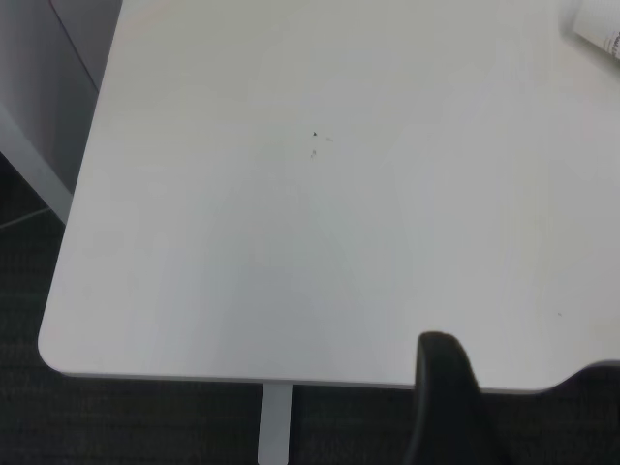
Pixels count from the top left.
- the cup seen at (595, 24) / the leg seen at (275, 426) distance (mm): 1157
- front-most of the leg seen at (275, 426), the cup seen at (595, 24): cup
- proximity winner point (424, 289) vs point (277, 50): point (424, 289)
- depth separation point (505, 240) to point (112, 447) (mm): 955
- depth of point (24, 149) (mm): 869
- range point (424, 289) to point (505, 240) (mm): 88
